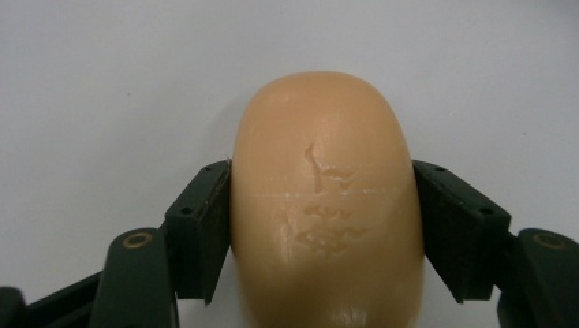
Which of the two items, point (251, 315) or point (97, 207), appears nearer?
point (251, 315)

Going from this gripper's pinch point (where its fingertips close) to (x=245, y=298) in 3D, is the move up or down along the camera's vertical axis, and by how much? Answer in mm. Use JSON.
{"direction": "down", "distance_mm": 28}

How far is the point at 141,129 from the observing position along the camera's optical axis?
127mm

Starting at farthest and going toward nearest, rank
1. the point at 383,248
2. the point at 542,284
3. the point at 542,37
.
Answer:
the point at 542,37
the point at 383,248
the point at 542,284

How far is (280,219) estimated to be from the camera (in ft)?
0.249

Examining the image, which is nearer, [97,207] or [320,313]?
[320,313]

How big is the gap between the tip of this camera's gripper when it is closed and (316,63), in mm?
57

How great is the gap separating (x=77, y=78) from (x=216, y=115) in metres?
0.068

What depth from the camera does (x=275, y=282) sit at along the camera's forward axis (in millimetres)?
73

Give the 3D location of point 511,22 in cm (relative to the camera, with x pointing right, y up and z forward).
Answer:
(10.6, 6.7, 14.0)

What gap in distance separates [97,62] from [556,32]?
214 mm

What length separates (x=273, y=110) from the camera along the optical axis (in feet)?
0.289

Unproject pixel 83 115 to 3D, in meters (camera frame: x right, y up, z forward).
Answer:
(-0.090, 0.021, 0.129)

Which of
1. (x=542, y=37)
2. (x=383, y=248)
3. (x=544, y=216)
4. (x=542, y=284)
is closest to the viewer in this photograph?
(x=542, y=284)

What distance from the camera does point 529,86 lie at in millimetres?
131

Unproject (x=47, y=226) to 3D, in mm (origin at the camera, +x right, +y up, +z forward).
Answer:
(-96, -25, 117)

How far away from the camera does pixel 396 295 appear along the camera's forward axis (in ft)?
0.244

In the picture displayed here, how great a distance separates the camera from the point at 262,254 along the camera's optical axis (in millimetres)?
75

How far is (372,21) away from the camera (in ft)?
0.461

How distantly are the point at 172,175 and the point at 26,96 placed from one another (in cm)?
7.9

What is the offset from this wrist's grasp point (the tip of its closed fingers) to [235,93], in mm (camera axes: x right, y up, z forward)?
(-33, 39, 17)

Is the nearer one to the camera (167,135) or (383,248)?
(383,248)

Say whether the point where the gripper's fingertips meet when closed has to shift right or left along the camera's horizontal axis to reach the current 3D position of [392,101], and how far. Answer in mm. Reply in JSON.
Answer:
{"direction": "right", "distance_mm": 36}

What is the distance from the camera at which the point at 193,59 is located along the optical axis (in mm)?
136

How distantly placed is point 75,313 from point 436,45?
0.160 m

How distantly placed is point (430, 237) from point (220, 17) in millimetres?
131

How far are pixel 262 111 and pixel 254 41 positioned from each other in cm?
6.4
